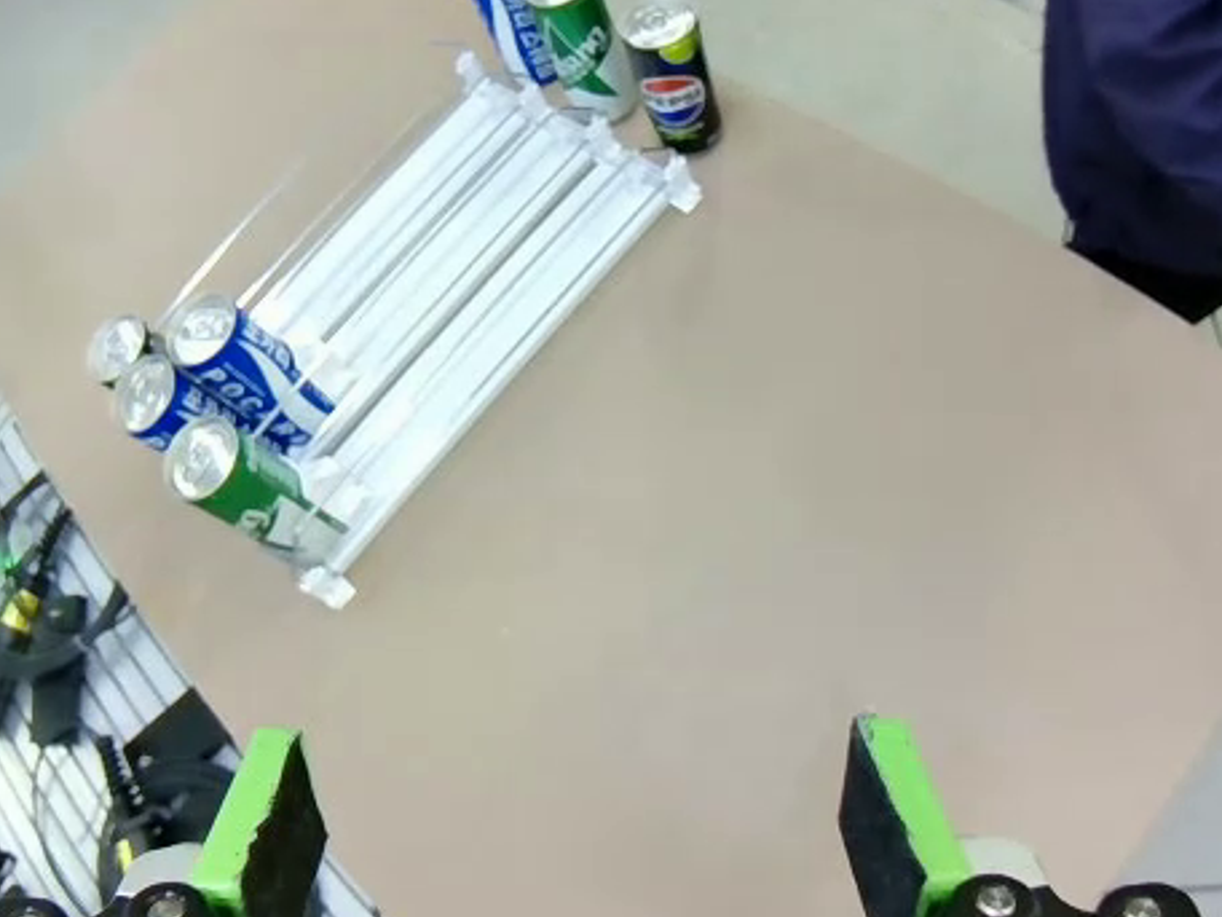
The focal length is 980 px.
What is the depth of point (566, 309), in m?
0.66
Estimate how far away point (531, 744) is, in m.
0.56
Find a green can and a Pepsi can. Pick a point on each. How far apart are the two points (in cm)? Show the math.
Green can: at (234, 478), depth ≈ 52.3 cm
Pepsi can: at (663, 30), depth ≈ 58.9 cm
Offset across the image ≈ 37.6 cm
Depth offset = 58.9 − 52.3 = 6.6 cm
Straight-line distance = √(offset across the image² + depth offset²) = √(37.6² + 6.6²) = 38.2 cm
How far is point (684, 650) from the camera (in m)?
0.55
